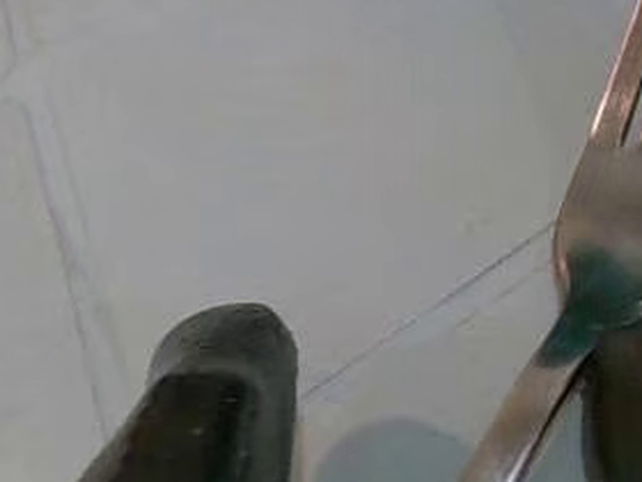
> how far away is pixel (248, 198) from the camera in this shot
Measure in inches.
5.8
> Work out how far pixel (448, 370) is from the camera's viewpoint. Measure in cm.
11.3
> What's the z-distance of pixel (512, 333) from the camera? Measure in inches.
4.5
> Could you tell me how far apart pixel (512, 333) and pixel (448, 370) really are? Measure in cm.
0.9
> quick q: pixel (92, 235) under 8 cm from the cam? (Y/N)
N
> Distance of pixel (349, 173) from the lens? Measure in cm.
14.4
